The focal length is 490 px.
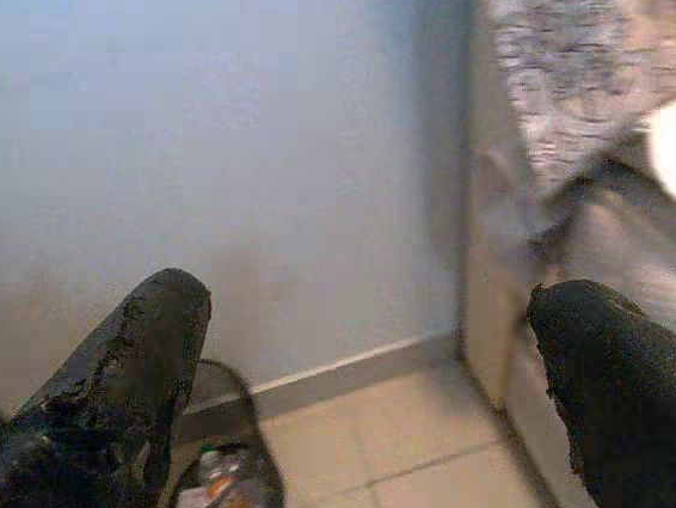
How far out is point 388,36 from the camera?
0.515m

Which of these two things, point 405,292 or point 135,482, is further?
point 405,292

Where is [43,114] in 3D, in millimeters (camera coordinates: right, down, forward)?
(-295, -140, 487)

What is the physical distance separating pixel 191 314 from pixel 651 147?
413 mm

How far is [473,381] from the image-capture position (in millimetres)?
849

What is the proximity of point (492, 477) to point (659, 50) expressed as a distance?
631 mm

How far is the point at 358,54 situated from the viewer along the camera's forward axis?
521 mm

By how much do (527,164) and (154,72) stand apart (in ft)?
1.203

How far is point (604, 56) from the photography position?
1.194ft

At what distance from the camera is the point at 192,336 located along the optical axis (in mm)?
87

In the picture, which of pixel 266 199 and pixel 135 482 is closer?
pixel 135 482

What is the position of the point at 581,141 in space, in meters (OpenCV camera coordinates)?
(0.194, -0.089, 0.389)

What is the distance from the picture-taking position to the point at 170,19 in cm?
46.0

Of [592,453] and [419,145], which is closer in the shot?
[592,453]

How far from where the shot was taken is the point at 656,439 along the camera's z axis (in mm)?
64

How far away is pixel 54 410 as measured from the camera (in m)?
0.060

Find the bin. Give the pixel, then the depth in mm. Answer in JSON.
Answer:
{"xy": [222, 502], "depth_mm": 748}

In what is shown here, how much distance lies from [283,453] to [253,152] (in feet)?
1.700
